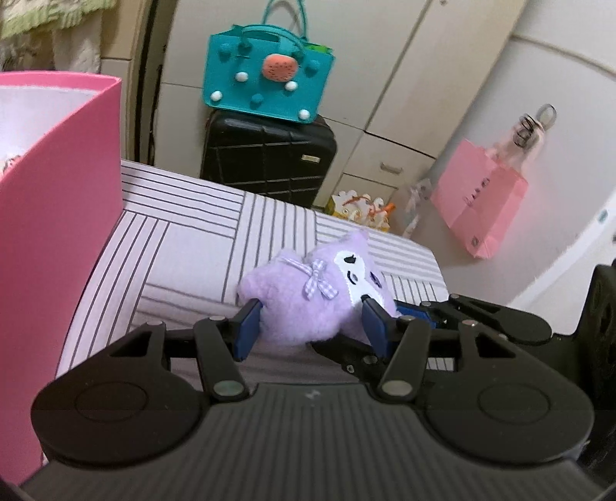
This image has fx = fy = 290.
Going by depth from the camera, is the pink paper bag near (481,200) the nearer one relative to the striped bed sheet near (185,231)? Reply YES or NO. NO.
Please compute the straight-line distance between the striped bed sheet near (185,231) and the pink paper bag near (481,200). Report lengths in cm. 77.4cm.
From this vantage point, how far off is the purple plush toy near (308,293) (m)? 0.145m.
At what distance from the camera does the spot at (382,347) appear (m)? 0.107m.
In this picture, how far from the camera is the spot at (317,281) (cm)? 15.4cm.
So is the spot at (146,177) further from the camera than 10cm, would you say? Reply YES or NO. YES.
